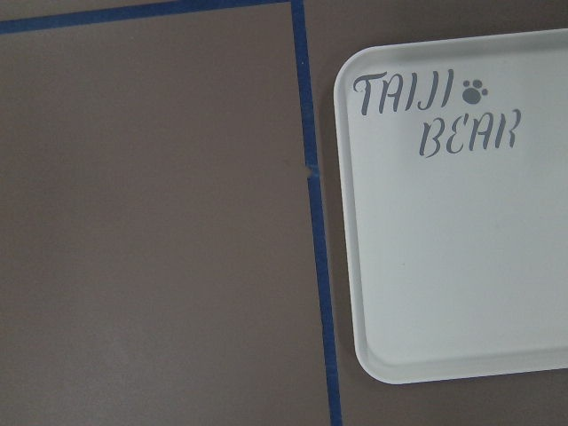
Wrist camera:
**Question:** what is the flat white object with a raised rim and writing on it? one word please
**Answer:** tray

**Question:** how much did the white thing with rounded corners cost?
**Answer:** i can't tell its price from the photo.

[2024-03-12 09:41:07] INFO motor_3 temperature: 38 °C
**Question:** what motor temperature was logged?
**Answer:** the log gives motor_3's temperature as 38 °c.

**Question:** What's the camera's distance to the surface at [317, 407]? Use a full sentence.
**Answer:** As far as I can tell, the surface at [317, 407] is 35.2 centimeters from the camera.

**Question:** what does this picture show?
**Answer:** a white tray with rounded corners and grey lettering sits on a brownish surface marked with strips of blue tape.

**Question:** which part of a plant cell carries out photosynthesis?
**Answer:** the chloroplast

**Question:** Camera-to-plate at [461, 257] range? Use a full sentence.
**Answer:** Looking through the camera, the plate at [461, 257] is about 33.5 centimeters away.

